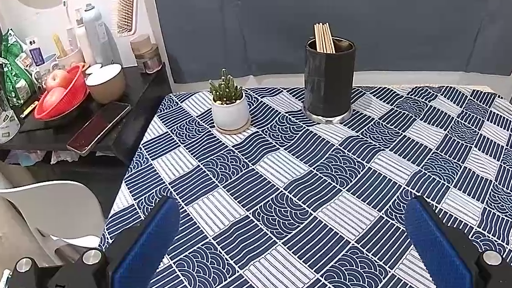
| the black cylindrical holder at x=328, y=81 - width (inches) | 4.0 |
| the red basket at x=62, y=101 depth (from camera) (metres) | 0.475 |
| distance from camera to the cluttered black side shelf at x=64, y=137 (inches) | 18.8 |
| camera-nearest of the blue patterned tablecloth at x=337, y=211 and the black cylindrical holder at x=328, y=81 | blue patterned tablecloth |
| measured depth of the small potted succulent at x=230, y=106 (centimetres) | 54.7 |
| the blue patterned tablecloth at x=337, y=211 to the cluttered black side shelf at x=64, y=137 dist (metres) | 0.596 |
